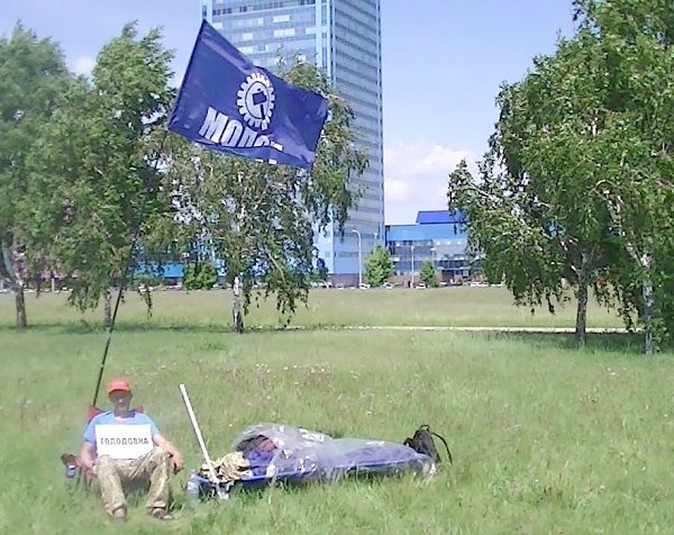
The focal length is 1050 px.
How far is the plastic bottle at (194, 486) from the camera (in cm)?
857.0
